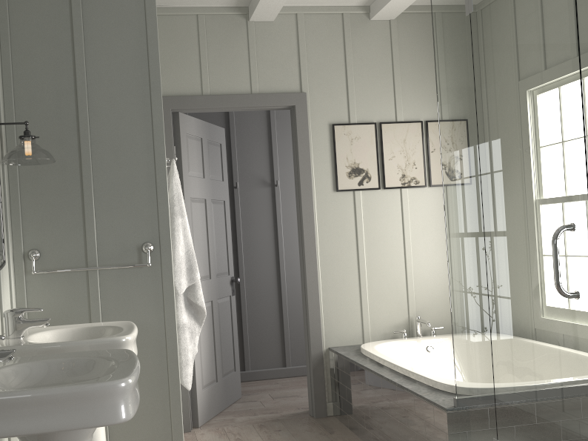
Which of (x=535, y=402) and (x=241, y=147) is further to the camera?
(x=241, y=147)

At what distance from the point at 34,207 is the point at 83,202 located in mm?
232

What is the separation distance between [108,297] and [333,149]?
2013mm

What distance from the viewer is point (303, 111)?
4460mm

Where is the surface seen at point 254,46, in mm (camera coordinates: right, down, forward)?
(-267, -1165, 4411)

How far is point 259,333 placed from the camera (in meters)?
5.67

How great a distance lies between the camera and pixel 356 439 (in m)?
3.91

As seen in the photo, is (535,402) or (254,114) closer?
(535,402)

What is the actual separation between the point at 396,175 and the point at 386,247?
19.9 inches

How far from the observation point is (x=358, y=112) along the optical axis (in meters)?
4.58

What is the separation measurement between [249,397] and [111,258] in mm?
2304

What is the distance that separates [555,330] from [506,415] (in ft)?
1.58

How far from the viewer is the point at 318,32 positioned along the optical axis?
14.9 feet

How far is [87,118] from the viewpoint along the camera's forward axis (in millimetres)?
3134

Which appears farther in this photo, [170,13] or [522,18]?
[170,13]

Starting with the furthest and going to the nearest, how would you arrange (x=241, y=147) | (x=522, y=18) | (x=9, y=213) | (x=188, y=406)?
1. (x=241, y=147)
2. (x=188, y=406)
3. (x=9, y=213)
4. (x=522, y=18)

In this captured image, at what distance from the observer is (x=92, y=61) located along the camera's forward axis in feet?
10.4

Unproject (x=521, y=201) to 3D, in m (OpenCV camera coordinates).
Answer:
(0.78, -0.06, 2.32)

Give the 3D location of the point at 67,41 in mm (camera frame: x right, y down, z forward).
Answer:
(-1104, -877, 3139)

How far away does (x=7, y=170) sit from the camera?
303 centimetres

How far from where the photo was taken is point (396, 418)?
337 cm

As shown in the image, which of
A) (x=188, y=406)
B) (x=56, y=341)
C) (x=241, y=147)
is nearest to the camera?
(x=56, y=341)

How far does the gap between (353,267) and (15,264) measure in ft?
7.53
